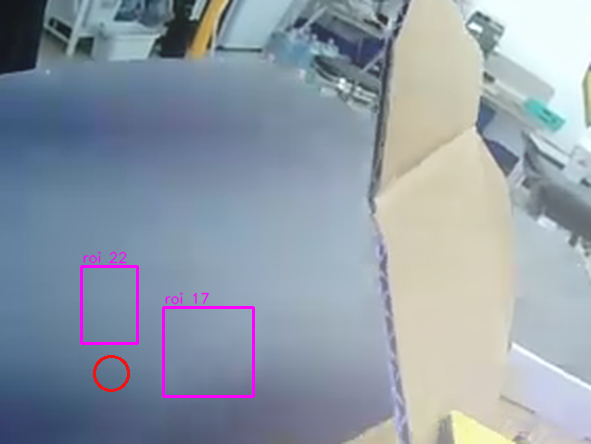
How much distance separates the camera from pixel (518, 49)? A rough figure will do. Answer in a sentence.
It's about 4.00 m away.
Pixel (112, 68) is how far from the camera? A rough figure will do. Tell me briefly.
Roughly 0.48 m from the viewpoint.
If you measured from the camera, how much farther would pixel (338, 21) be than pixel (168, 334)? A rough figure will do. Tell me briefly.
4.14 m, approximately.
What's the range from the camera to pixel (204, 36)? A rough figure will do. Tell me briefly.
Roughly 1.04 m from the viewpoint.
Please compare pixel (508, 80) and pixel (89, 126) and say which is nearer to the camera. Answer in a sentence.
It looks like pixel (89, 126) is nearer.
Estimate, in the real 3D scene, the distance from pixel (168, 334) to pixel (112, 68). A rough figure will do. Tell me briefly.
0.40 m or so.
